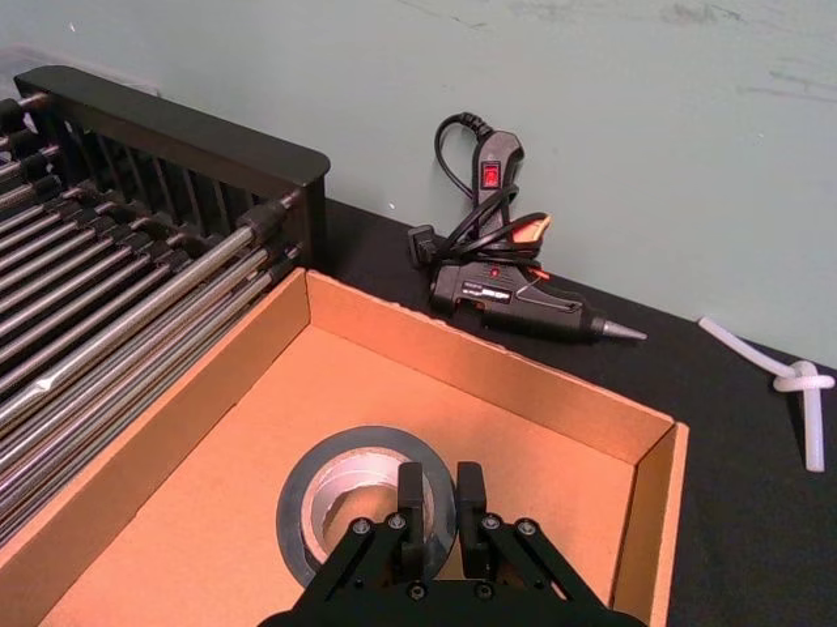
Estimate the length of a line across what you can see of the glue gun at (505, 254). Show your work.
Actual span ≈ 8.2 cm
Endpoints: (430, 303), (550, 226)
Apparent span = √((550 - 430)² + (303 - 226)²) = 143 px
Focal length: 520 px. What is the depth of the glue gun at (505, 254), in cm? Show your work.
Distance from the camera = focal length · actual span / apparent span = 520 · 8.2 / 143 = 29.8 cm
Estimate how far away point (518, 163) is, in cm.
30.5
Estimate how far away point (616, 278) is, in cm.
32.6
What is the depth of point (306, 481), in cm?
18.4
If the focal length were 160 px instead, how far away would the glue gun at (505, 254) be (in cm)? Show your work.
Distance from the camera = focal length · actual span / apparent span = 160 · 8.2 / 143 = 9.2 cm
